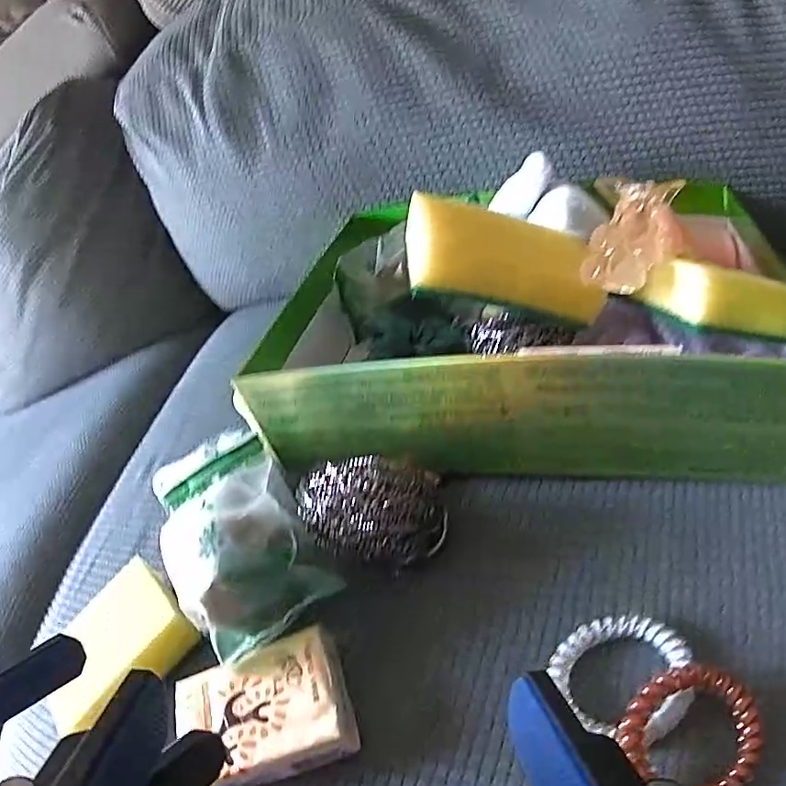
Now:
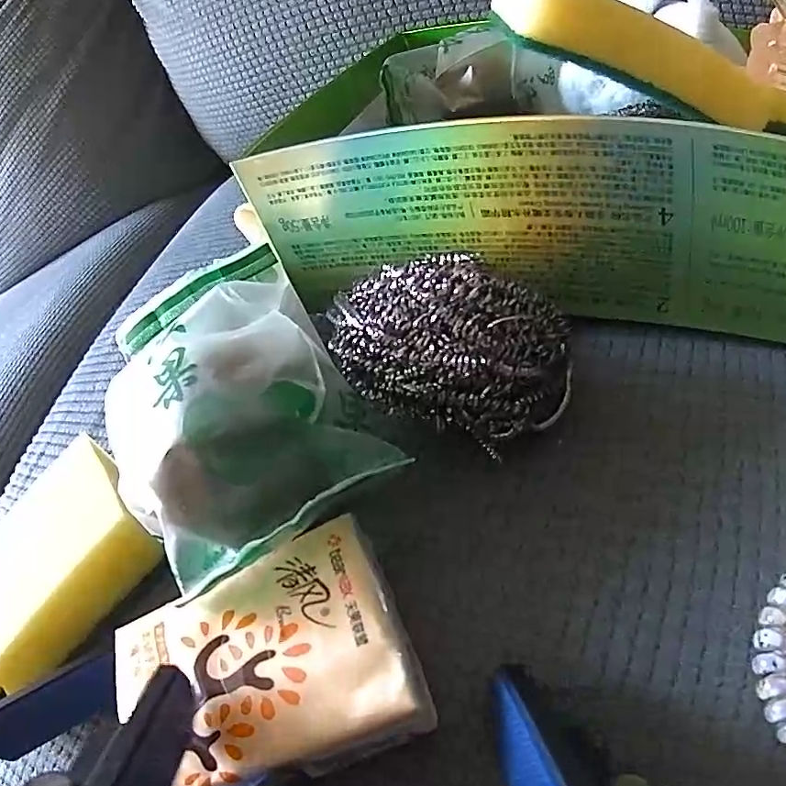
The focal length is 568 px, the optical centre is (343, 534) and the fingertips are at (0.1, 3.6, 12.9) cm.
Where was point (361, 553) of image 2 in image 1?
[321, 648]
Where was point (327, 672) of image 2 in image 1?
[297, 715]
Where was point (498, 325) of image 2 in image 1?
[389, 503]
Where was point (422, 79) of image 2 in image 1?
[366, 274]
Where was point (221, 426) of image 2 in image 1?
[239, 569]
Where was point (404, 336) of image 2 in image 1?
[337, 512]
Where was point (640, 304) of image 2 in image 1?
[500, 463]
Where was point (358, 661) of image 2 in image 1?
[313, 710]
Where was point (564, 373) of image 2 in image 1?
[440, 522]
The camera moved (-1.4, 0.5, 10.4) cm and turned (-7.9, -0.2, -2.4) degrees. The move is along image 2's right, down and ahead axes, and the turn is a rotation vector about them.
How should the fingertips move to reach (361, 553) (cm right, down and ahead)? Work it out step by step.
In image 1: (321, 648)
Lens distortion: small
Corrected for the turn = (321, 648) rotated by (7.9, 0.2, 2.4) degrees = (320, 567)
Shift in x = 320 − 361 = -41 px
Pixels from centre = 320 − 343 = -23 px
Depth = (focal length × move right − pixels from centre × move ahead) / shift = (568 × (-1.4) − (-23) × 10.4) / (-41) = (-795.2 − (-239.2)) / (-41) = -556 / (-41) = 13.6 cm
Right of the camera = (x − centre x) × depth / focal length = (361 − 343) × 13.6 / 568 = 0.4 cm
Down from the camera = (y − centre y) × depth / focal length = (553 − 534) × 13.6 / 568 = 0.5 cm
From the fingertips = (right, down, depth) − fingertips = (0.4, 0.5, 13.6) − (0.1, 3.6, 12.9) = (0.3, -3.1, 0.7) cm
Between the fingers? no
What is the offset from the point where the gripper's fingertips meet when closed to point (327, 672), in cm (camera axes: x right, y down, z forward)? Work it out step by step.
In image 1: (297, 715)
Lens distortion: too large to triangulate
Depth ≈ 11.7 cm
Right of the camera = (x − centre x) × depth / focal length = (327 − 343) × 11.7 / 568 = -0.3 cm
Down from the camera = (y − centre y) × depth / focal length = (672 − 534) × 11.7 / 568 = 2.8 cm
From the fingertips = (right, down, depth) − fingertips = (-0.3, 2.8, 11.7) − (0.1, 3.6, 12.9) = (-0.4, -0.8, -1.2) cm
Between the fingers? maybe
